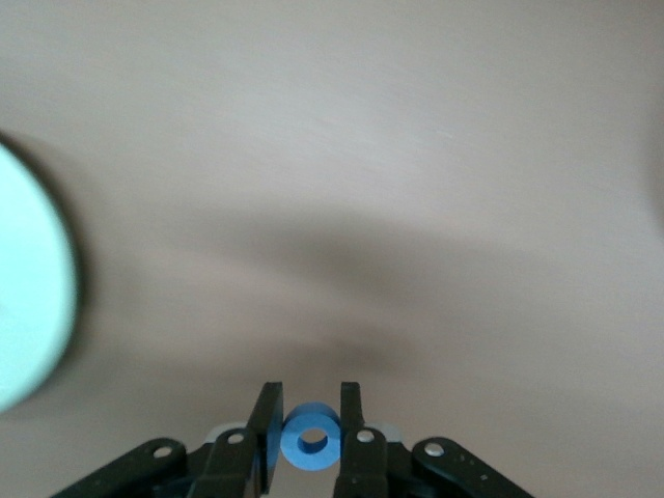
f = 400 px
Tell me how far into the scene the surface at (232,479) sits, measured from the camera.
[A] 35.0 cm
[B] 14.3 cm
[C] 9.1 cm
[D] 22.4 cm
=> [C] 9.1 cm
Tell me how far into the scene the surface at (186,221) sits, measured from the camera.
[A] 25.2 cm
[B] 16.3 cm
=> [A] 25.2 cm
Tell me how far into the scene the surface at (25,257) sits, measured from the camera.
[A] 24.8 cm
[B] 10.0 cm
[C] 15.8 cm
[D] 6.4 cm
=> [A] 24.8 cm
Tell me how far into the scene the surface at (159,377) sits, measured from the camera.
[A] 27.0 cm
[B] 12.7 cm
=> [A] 27.0 cm
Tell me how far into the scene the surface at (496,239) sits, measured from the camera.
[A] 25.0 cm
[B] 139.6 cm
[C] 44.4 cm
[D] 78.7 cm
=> [A] 25.0 cm
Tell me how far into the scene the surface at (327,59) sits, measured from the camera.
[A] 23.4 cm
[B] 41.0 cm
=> [A] 23.4 cm
